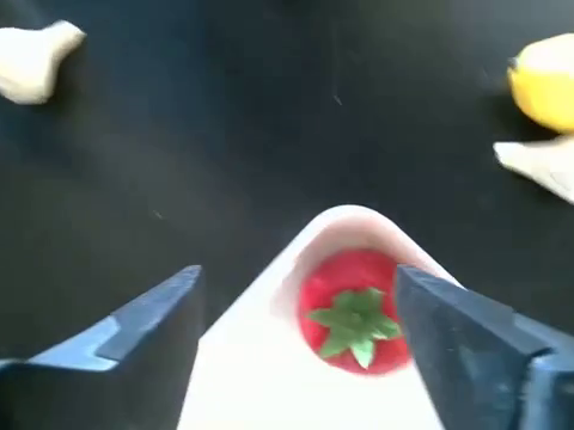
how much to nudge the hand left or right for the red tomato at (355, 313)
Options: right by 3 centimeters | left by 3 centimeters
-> right by 3 centimeters
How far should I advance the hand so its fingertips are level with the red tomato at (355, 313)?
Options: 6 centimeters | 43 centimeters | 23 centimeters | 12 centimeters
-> 6 centimeters
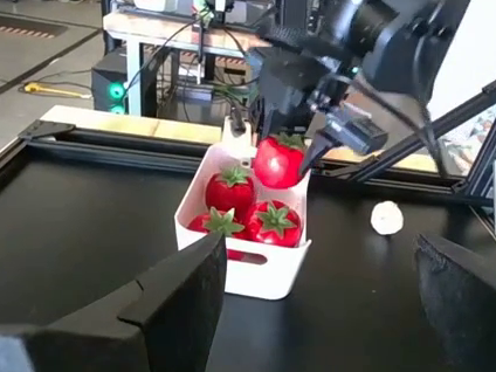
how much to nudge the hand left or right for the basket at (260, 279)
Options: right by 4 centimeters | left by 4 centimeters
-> left by 4 centimeters
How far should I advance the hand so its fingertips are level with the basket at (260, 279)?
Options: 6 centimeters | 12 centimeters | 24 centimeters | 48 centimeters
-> 24 centimeters
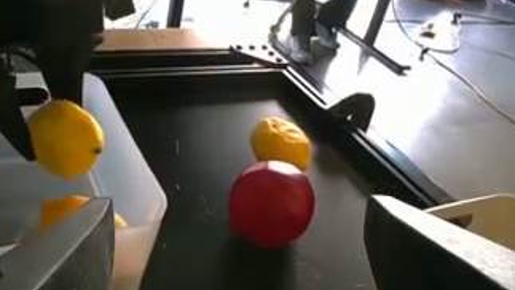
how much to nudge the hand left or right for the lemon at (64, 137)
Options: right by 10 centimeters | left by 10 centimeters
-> left by 10 centimeters
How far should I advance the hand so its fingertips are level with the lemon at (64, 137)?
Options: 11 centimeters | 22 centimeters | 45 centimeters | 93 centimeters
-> 22 centimeters
